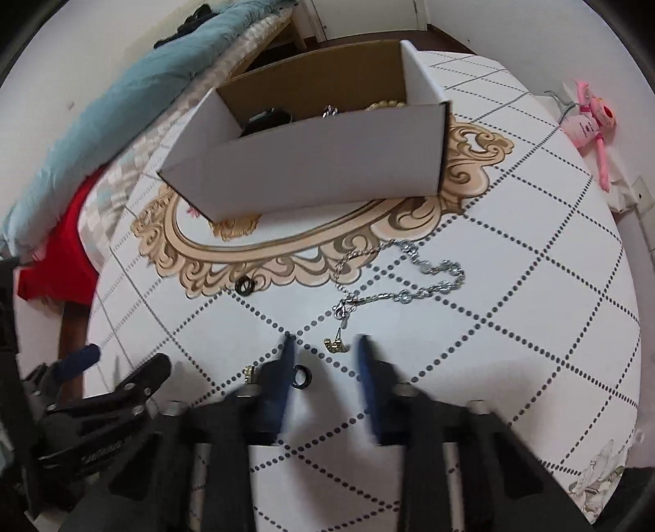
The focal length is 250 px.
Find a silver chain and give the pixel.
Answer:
(405,297)

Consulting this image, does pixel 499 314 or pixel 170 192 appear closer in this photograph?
pixel 499 314

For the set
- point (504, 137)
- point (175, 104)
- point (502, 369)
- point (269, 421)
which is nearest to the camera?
point (269, 421)

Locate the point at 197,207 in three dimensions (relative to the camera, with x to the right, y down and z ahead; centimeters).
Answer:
(-9.7, -5.3, 16.9)

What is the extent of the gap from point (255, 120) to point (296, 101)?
43 millimetres

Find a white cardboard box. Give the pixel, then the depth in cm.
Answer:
[311, 163], 12.9 cm

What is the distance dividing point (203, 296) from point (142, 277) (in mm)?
97

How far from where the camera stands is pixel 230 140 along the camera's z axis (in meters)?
0.202

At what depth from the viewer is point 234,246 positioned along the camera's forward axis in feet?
0.574

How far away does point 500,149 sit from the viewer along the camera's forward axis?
0.146m

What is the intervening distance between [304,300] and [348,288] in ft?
0.086

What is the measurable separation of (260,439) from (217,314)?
108 millimetres

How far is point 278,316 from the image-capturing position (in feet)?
0.481

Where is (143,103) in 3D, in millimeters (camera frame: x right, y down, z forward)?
(-360, -344, 306)

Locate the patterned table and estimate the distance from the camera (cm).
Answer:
(511, 327), 10.7 cm

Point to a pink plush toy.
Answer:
[590, 122]

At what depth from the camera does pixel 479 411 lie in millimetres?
65

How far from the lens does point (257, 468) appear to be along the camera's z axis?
0.377ft

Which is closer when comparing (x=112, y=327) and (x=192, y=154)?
(x=192, y=154)

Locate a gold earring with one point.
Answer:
[336,346]

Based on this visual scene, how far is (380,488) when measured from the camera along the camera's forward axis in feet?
0.315

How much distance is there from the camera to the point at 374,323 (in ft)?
0.428
